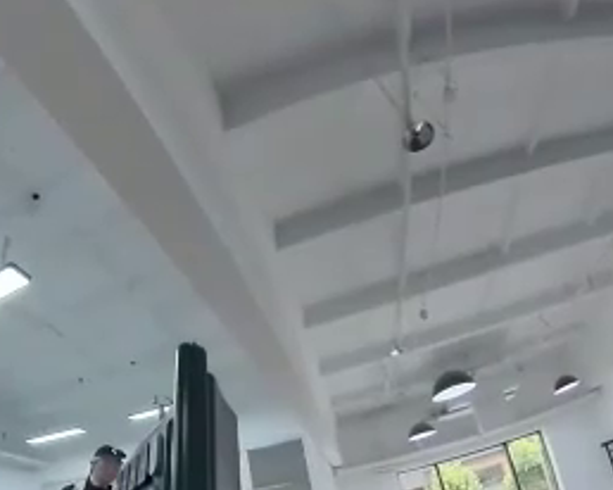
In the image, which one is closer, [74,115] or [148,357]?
[74,115]

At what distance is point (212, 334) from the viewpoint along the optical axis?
462.9 centimetres

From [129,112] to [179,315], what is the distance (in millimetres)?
3661

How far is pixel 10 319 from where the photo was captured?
3.182m

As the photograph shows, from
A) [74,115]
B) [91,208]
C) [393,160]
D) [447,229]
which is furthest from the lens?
[447,229]

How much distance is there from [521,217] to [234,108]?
3.733 meters

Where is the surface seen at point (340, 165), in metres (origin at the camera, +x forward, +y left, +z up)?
(3.361, -0.310, 0.703)

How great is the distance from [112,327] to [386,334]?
158.85 inches

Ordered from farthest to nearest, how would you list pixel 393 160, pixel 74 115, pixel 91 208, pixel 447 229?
1. pixel 447 229
2. pixel 393 160
3. pixel 91 208
4. pixel 74 115

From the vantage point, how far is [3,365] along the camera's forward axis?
3.658m

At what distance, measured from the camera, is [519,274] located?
17.185 ft

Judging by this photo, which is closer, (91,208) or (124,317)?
(91,208)

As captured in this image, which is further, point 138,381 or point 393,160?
point 138,381

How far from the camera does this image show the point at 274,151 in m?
3.040

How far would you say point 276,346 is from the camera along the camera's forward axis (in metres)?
2.047

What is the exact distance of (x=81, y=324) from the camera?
3.686 meters

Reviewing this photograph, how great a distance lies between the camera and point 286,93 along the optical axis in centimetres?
249.8

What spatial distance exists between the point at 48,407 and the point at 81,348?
89.73 inches

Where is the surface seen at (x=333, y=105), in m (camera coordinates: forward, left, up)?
(2.900, -0.232, 1.069)

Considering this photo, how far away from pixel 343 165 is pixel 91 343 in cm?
371.7

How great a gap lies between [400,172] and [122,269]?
2.872m

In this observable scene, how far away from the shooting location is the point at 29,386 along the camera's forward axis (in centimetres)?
421.7

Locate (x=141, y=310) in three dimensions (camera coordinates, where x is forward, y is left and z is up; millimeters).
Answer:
(3860, 1914, -709)
